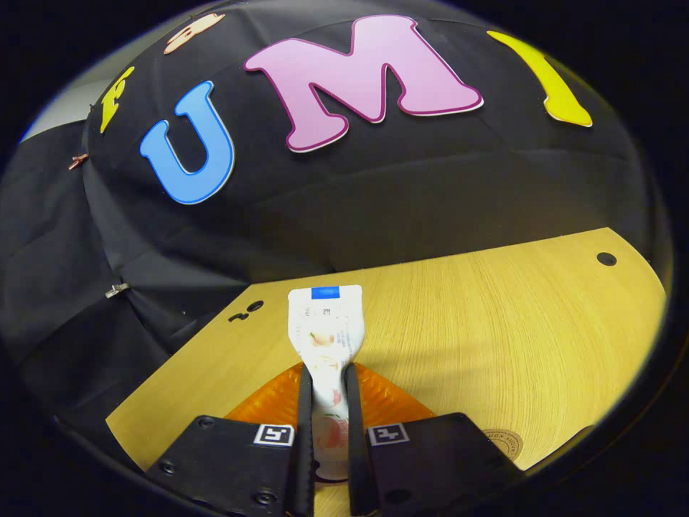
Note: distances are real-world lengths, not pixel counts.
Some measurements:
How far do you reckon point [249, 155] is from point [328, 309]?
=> About 43.4 cm
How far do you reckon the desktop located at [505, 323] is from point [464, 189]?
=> About 27.6 cm
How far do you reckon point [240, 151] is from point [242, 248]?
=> About 28.4 cm
